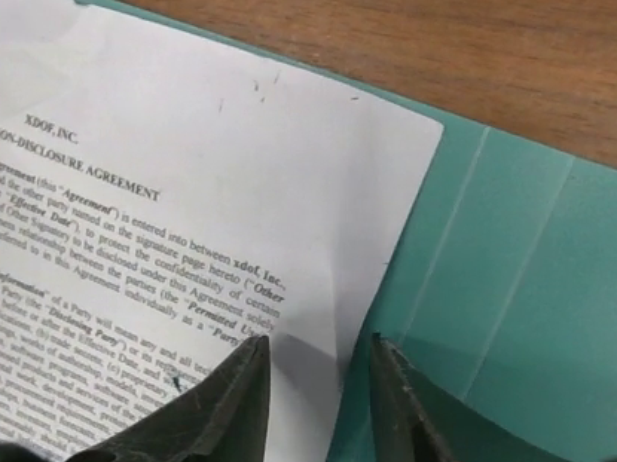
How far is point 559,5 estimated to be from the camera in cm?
13.1

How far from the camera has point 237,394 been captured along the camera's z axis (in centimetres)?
10.0

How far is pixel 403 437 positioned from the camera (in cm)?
8.1

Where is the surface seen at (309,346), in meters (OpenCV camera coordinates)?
(0.000, 0.031, 0.156)

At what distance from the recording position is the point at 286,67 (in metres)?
0.150

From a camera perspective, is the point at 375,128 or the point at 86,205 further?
the point at 86,205

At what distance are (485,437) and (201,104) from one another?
112 millimetres

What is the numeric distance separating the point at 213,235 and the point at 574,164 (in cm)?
9.2

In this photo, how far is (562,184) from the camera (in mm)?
134

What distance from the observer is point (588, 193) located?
0.133 meters

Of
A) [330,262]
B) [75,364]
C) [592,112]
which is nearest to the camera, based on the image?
[592,112]

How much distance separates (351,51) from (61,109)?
84 millimetres

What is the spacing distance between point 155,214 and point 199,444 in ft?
0.318

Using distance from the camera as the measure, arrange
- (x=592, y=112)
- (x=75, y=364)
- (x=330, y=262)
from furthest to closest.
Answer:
1. (x=75, y=364)
2. (x=330, y=262)
3. (x=592, y=112)

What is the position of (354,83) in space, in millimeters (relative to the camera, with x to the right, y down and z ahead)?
(11, -36, 146)

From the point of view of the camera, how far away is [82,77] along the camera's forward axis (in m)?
0.166

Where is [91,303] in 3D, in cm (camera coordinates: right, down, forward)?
(-6.5, 2.2, 17.4)

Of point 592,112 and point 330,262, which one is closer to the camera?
point 592,112

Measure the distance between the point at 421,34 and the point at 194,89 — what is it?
6.0 centimetres

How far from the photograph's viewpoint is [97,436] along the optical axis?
0.180 meters

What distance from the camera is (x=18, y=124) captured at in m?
0.174

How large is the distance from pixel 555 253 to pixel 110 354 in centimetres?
12.8
